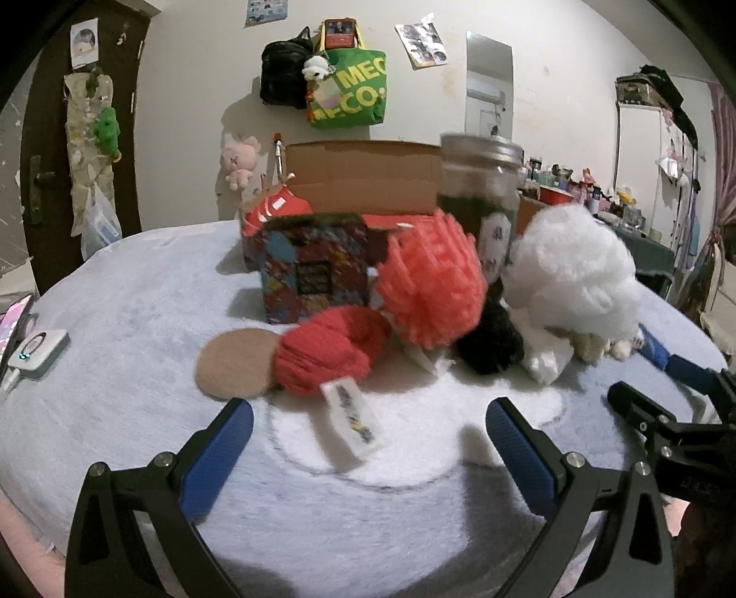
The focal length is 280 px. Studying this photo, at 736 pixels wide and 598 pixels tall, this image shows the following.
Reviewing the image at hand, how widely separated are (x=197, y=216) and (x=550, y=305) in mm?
1538

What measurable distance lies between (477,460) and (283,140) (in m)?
1.388

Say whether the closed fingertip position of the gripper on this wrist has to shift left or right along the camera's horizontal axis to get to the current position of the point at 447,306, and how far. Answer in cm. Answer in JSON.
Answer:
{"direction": "right", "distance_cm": 3.1}

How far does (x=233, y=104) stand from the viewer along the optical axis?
92.6 centimetres

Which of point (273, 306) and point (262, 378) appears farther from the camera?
point (273, 306)

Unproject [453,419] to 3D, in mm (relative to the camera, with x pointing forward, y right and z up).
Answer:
(115, 37, -44)

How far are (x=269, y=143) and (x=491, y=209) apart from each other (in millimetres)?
1306

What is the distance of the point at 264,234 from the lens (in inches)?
5.92

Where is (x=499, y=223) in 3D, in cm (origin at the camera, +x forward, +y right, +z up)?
(14.9, 7.8, 5.7)

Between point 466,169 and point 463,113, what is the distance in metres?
1.396

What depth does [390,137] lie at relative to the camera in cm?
113.0

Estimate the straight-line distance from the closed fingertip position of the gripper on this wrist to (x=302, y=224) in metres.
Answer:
0.101

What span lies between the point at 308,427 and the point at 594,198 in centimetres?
163.1

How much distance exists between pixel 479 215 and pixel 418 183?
1.182 feet

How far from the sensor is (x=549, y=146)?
1.171m

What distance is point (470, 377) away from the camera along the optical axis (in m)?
0.138

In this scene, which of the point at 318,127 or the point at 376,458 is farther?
the point at 318,127

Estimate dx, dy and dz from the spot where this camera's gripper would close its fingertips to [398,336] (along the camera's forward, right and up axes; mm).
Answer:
(36, 18, 24)

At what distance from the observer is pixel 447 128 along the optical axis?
3.683 feet

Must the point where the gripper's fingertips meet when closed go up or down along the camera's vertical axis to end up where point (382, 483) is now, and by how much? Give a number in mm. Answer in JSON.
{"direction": "down", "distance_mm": 24}

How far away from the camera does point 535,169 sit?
3.394 ft

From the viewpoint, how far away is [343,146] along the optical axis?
41.4cm

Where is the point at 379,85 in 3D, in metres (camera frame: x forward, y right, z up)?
(0.851, 0.044, 0.943)

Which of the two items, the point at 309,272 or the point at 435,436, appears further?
the point at 309,272

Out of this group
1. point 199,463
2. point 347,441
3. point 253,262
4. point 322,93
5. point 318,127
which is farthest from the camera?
point 318,127

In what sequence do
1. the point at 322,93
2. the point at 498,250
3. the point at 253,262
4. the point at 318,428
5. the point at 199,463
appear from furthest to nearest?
the point at 322,93 > the point at 253,262 > the point at 498,250 > the point at 318,428 > the point at 199,463

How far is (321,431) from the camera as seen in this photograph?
10.9 cm
